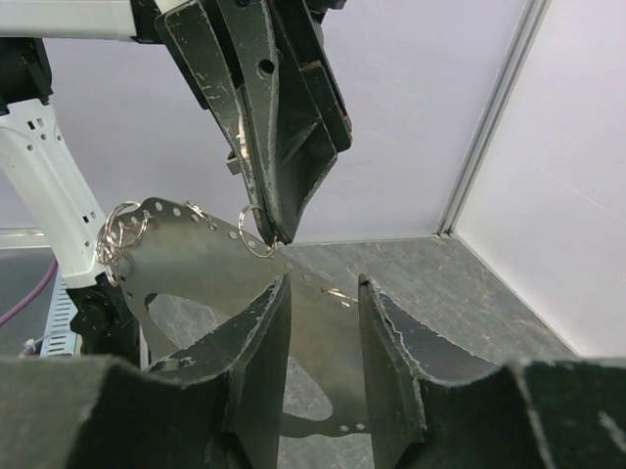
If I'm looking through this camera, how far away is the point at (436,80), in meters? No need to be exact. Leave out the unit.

0.85

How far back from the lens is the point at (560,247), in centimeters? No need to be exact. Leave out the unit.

79

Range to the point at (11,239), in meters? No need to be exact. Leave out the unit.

0.72

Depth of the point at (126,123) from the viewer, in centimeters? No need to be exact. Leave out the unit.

71

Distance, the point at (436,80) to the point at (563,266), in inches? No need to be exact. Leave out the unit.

17

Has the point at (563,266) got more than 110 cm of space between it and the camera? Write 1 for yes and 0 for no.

0

